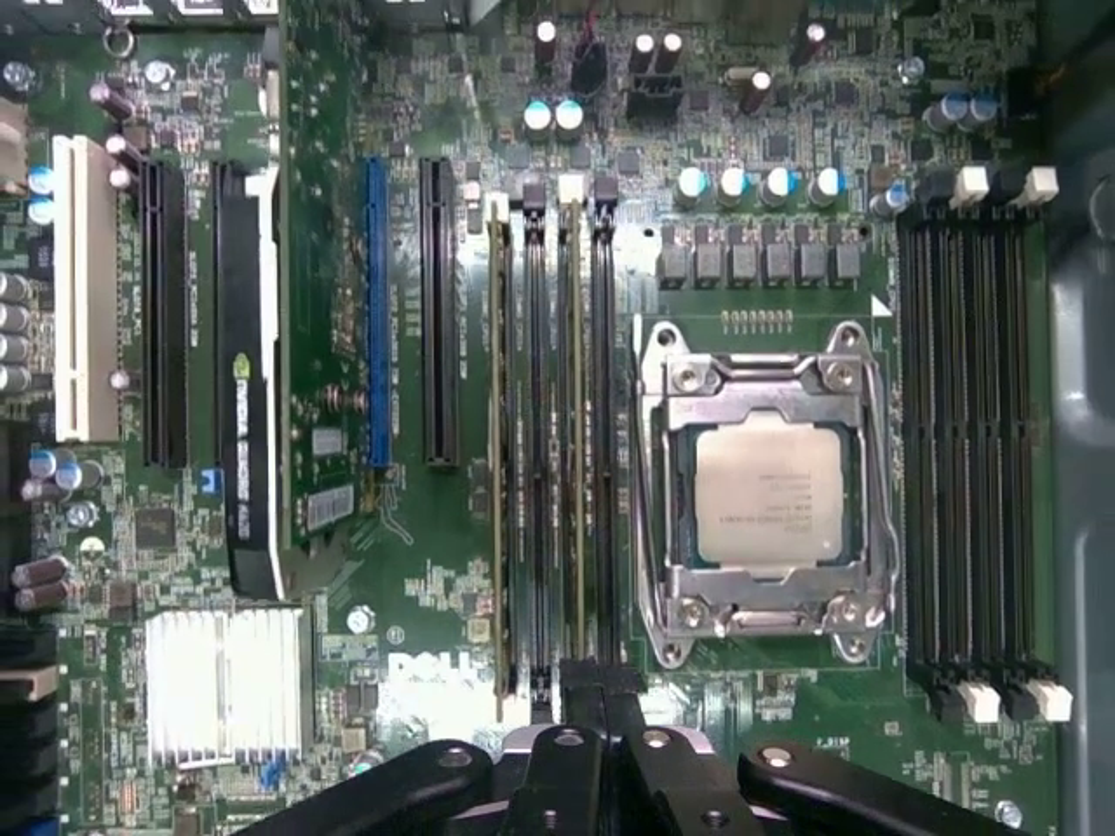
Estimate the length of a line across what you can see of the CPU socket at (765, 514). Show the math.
Real span ~ 8.3 cm
Endpoints: (765, 354), (765, 634)
Apparent span = 634 - 354 = 280 px
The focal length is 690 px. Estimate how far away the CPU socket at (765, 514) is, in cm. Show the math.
Distance from the camera = focal length * real span / apparent span = 690 * 8.3 / 280 = 20.5 cm
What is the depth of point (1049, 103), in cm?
20.7
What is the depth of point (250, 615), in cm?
19.9
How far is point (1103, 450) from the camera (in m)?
0.196
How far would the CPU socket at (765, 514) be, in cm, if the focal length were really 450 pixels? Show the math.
Distance from the camera = focal length * real span / apparent span = 450 * 8.3 / 280 = 13.3 cm
